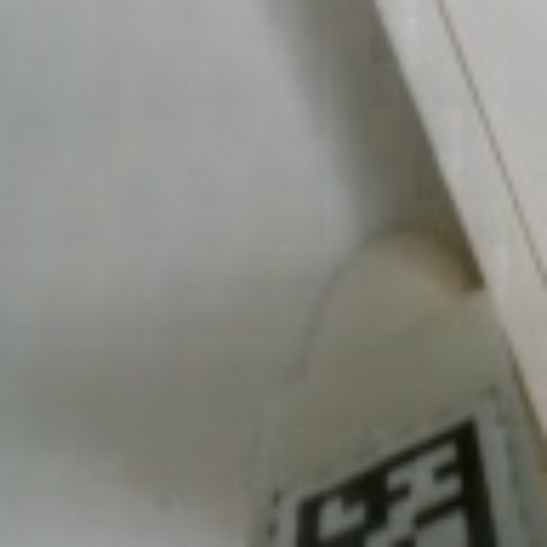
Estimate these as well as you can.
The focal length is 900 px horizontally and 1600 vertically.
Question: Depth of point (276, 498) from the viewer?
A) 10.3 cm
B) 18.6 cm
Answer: A) 10.3 cm

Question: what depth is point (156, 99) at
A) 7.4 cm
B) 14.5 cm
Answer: B) 14.5 cm

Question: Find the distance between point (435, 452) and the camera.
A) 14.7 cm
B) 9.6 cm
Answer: B) 9.6 cm

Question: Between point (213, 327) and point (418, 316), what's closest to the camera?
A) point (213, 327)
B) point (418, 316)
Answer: B) point (418, 316)

